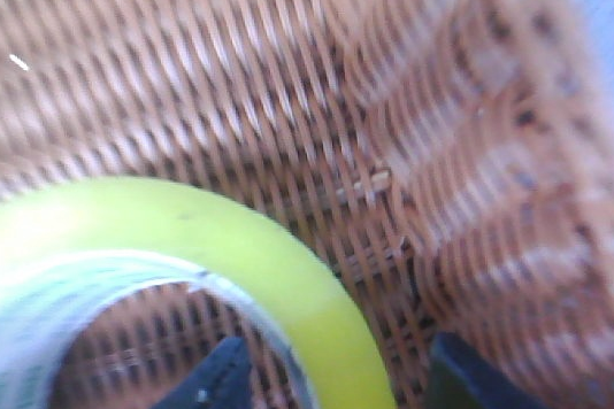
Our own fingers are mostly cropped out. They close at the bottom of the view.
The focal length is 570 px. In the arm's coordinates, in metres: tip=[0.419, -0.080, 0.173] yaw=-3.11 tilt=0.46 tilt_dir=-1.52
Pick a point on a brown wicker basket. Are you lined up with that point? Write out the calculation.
Brown wicker basket: pixel (426, 132)
Where the gripper would land: (334, 403)
Offset right in the picture ≈ 0.022 m
Offset up in the picture ≈ 0.065 m
Picture right, in the arm's axes = (cos(yaw), sin(yaw)) = (cos(-3.11), sin(-3.11)) = (-1.000, -0.032)
Picture up, in the arm's axes = (-sin(yaw), cos(yaw)) = (0.032, -1.000)
Move = offset right × picture right + offset up × picture up = 0.022 × (-1.000, -0.032) + 0.065 × (0.032, -1.000) = (-0.020, -0.066) m
Target = tip + move = (0.419, -0.080) + (-0.020, -0.066) = (0.399, -0.146) m
Distance to move = √((-0.020)² + (-0.066)²) = 0.069 m
Lined up (within 0.02 m)? 0.069 ≥ 0.02, so no
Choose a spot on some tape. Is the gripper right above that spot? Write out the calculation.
Tape: pixel (58, 253)
Where the gripper would land: (334, 403)
Offset right in the picture ≈ -0.054 m
Offset up in the picture ≈ 0.029 m
Picture right, in the arm's axes = (cos(yaw), sin(yaw)) = (cos(-3.11), sin(-3.11)) = (-1.000, -0.032)
Picture up, in the arm's axes = (-sin(yaw), cos(yaw)) = (0.032, -1.000)
Move = offset right × picture right + offset up × picture up = -0.054 × (-1.000, -0.032) + 0.029 × (0.032, -1.000) = (0.055, -0.027) m
Target = tip + move = (0.419, -0.080) + (0.055, -0.027) = (0.474, -0.107) m
Distance to move = √(0.055² + (-0.027)²) = 0.061 m
Lined up (within 0.02 m)? 0.061 ≥ 0.02, so no
